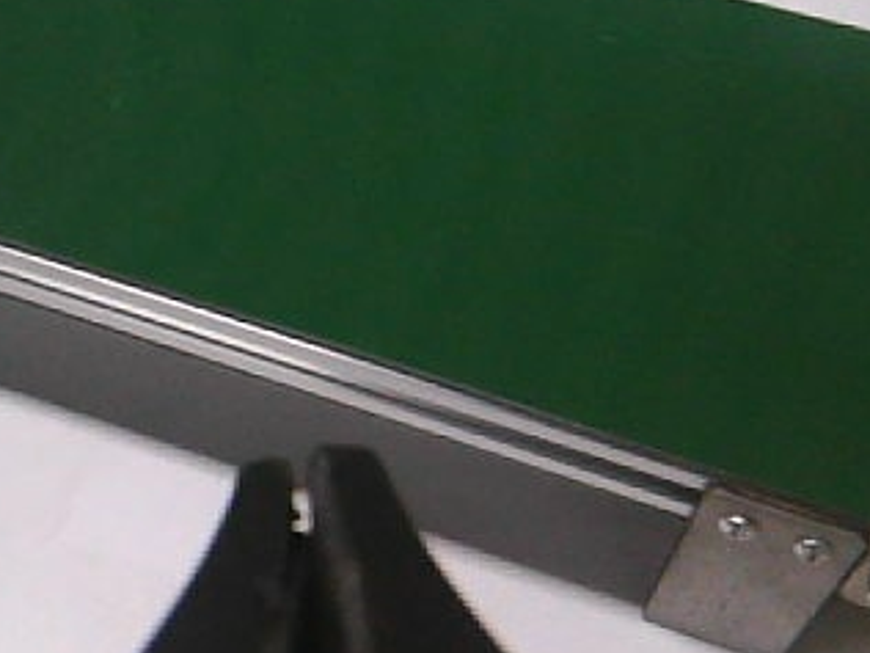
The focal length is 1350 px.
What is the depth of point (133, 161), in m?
0.336
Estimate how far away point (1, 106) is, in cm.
34.6
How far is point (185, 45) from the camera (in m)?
0.361
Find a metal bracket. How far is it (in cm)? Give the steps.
Position in the image: (752, 568)
Edges: (684, 541), (820, 608)
Apparent size = √((820 - 684)² + (608 - 541)²) = 152 px
Real size ≈ 3.3 cm
Distance from the camera = focal length · real size / apparent size = 1350 · 3.3 / 152 = 29.3 cm
